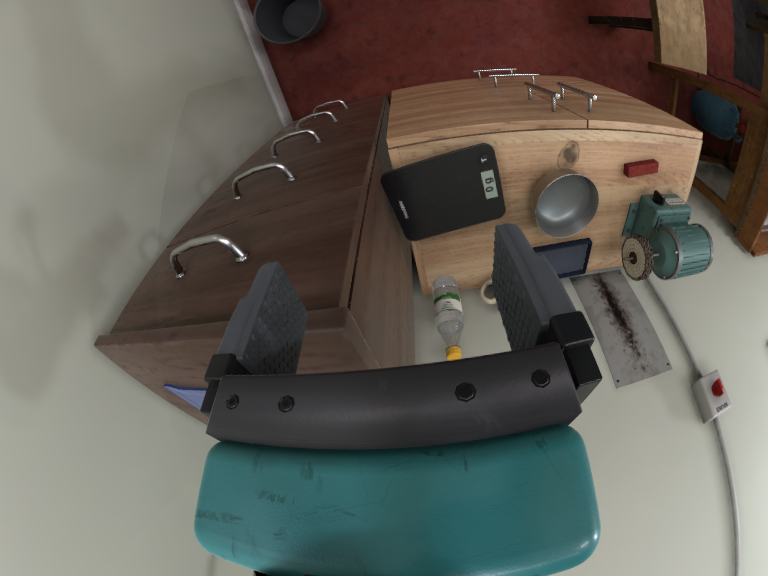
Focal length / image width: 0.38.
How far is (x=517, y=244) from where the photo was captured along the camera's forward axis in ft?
0.324

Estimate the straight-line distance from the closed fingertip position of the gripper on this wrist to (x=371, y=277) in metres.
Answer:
0.217

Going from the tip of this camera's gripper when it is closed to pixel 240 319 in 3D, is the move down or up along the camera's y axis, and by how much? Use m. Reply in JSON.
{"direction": "down", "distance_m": 0.018}

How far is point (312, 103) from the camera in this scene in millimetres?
1071

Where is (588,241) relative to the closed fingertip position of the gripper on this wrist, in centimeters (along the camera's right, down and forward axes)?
(49.6, -10.7, 44.7)

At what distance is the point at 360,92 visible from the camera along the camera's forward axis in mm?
1038

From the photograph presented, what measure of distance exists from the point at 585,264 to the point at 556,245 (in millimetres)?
127

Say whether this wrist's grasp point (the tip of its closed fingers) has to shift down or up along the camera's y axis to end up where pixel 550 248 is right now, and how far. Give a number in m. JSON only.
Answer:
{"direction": "up", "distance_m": 0.087}

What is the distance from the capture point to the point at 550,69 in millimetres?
863

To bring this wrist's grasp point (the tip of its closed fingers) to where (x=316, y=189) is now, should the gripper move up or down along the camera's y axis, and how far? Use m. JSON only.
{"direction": "up", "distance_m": 0.142}

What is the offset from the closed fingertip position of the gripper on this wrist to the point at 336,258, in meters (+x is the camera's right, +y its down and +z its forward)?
(-0.048, -0.022, 0.144)

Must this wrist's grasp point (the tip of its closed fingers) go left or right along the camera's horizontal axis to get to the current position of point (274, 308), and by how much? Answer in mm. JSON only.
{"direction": "left", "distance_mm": 49}

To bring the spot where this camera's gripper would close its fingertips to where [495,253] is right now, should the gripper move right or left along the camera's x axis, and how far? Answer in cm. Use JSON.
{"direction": "right", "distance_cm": 4.5}

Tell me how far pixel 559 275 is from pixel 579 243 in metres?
0.115

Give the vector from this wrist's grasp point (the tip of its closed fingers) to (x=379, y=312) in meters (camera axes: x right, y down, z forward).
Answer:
(-0.008, 0.037, 0.231)

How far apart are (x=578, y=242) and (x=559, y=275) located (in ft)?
0.374

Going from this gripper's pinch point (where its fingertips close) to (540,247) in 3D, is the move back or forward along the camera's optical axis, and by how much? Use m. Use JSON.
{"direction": "forward", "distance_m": 0.485}

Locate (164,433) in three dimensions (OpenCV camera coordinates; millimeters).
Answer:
(-428, 284, 400)

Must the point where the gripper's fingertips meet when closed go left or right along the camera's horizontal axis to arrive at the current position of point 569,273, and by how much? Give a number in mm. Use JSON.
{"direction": "right", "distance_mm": 492}

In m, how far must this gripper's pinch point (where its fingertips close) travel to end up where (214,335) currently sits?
0.188
